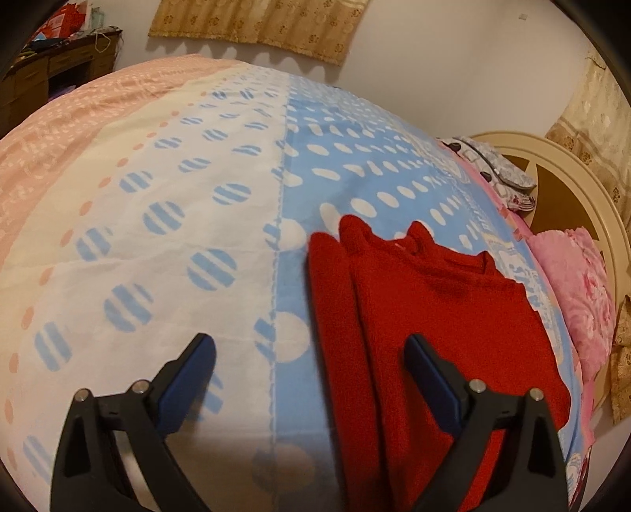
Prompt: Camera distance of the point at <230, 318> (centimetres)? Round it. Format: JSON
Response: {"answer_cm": 12}

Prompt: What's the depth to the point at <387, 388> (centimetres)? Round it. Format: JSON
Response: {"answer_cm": 9}

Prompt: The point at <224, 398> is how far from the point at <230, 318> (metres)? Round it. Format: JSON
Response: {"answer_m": 0.04}

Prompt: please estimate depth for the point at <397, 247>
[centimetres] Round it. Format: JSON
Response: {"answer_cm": 18}

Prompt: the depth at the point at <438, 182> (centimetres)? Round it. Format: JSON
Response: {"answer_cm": 42}

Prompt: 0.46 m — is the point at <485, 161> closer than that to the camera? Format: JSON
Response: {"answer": false}

